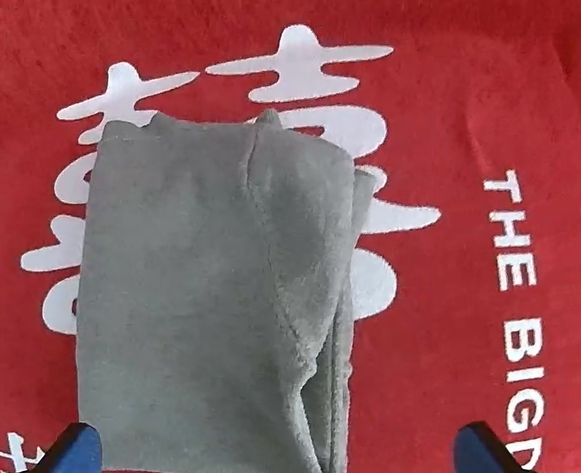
Question: Next, the distance between pixel column 574, row 246 and the red cushion @ column 560, row 44. In centimetres, please. Tell me briefly.
Answer: About 25.4 cm apart.

Question: how far apart pixel column 310, row 27 and pixel column 357, row 242
In centimetres, please. Tell me briefly.
Answer: Straight line: 24.2 cm.

Question: Determine whether pixel column 491, row 190 is positioned at a distance of less than 80 cm from the camera.
Answer: yes

Question: For pixel column 218, row 401 and the red cushion @ column 560, row 44, which is farther from the camera? Tell me briefly.
Answer: Farther: the red cushion @ column 560, row 44

Question: From the camera, how far is pixel column 310, row 27? In centimetres, please. Answer in a sentence.
Answer: It's 40.7 cm away.

Question: So how far away from us is pixel column 35, row 378 in this picture? In centimetres, please. Tell me briefly.
Answer: 34.0 cm from the camera.

